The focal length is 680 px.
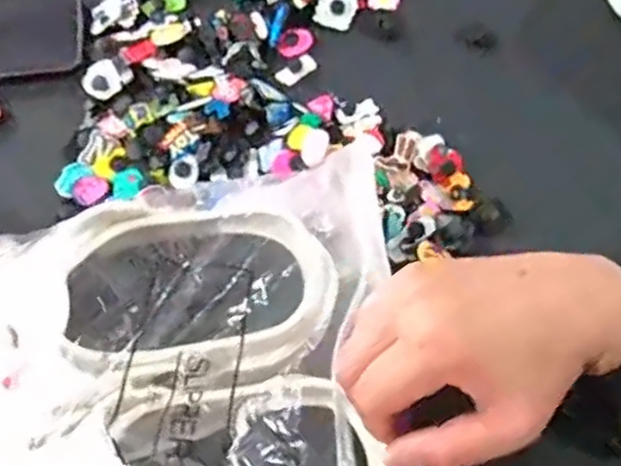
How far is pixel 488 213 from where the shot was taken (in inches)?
18.07

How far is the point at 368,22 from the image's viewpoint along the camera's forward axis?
55.8cm

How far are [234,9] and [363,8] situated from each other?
102mm

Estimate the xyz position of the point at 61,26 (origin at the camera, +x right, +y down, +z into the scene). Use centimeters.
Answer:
(-18.5, -15.3, 54.5)

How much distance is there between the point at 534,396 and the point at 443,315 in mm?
50

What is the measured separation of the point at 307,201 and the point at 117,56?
0.211 metres

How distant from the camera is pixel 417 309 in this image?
285 millimetres

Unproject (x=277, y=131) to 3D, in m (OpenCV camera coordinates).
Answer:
(-0.021, -0.069, 0.487)

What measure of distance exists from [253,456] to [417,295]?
0.099m

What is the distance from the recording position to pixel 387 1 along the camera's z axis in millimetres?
557

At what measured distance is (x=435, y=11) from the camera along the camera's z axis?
0.569 metres

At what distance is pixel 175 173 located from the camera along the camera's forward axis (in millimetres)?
473

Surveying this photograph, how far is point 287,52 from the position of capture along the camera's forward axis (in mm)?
530

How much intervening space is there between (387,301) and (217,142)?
8.68 inches

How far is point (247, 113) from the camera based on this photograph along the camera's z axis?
492 millimetres

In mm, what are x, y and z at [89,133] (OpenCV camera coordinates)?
(-151, -67, 492)

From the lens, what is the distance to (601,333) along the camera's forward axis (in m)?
0.292

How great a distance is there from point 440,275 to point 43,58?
374 mm
